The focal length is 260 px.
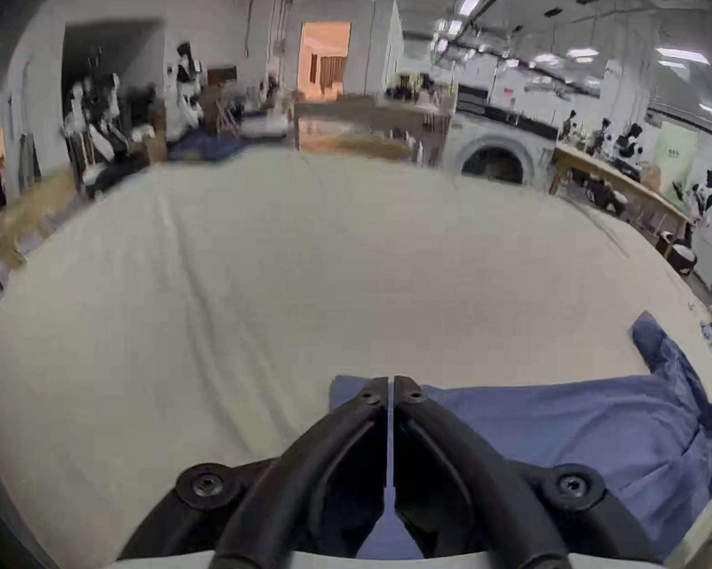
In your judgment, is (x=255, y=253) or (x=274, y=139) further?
(x=274, y=139)

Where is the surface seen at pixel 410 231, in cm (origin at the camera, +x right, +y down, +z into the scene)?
(9.4, -9.3, 44.0)

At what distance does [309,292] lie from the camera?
12.18 inches

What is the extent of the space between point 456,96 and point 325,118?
2.268 ft

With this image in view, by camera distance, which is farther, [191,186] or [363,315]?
[191,186]

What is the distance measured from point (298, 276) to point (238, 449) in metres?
0.214

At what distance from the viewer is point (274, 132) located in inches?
118.62

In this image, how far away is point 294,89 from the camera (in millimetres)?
4764

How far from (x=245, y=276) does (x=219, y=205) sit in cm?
23.5

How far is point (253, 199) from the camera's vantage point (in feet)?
1.585

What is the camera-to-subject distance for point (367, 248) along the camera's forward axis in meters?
0.389

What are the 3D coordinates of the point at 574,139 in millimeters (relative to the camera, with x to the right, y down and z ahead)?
(5024, -3333, 3907)

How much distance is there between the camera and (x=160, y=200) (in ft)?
1.513

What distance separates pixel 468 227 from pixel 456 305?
0.766 ft

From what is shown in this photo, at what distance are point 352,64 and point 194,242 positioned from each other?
6051 mm

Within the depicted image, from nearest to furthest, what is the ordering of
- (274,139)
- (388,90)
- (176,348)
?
(176,348) < (388,90) < (274,139)

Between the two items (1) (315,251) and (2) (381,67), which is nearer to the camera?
(1) (315,251)

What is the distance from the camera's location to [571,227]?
54.4 cm

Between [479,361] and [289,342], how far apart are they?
201 millimetres

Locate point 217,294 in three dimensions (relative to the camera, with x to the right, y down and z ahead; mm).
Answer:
(-169, 15, 290)

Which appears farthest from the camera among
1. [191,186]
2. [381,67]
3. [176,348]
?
[381,67]

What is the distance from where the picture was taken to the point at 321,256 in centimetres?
36.2

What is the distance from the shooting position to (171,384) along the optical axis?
0.201 meters
